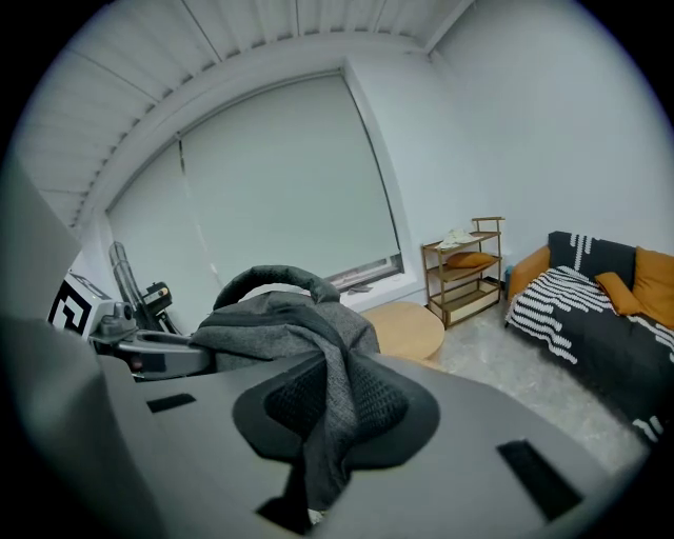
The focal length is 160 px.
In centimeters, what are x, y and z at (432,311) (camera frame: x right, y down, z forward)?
(98.2, 42.2, 152.6)

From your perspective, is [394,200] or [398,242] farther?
[398,242]

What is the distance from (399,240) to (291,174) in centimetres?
127.5

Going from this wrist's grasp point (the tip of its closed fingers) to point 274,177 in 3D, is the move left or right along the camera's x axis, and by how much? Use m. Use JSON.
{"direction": "left", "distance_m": 0.609}

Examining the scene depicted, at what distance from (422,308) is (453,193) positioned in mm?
1253

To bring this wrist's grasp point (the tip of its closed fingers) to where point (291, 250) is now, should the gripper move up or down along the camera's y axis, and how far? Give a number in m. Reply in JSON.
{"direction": "up", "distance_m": 0.260}

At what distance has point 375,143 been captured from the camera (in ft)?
4.255

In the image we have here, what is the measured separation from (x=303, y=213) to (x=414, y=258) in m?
1.140

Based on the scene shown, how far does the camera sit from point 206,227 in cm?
136.8

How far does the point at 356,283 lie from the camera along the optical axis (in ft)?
6.091

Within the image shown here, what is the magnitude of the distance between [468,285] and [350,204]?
1610mm

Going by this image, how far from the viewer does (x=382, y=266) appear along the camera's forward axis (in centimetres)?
191.3

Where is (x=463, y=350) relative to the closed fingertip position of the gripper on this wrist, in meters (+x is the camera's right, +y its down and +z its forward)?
(1.021, 0.590, 0.924)

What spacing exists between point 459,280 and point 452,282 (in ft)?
0.364

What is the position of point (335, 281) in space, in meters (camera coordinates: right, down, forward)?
(-0.044, 0.127, 1.909)

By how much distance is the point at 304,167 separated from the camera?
135.1cm

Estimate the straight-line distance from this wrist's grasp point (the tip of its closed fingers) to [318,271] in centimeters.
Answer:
152.2

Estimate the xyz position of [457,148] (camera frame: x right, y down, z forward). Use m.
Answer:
(1.257, -1.298, 1.219)

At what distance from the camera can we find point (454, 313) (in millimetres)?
1262

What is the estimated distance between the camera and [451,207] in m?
1.360

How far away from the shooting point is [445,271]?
1328 mm

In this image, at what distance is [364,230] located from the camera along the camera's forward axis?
157.0 cm

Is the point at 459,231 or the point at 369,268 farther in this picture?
the point at 369,268

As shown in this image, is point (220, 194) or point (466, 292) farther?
point (466, 292)

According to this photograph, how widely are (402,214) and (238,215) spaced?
1.577 m
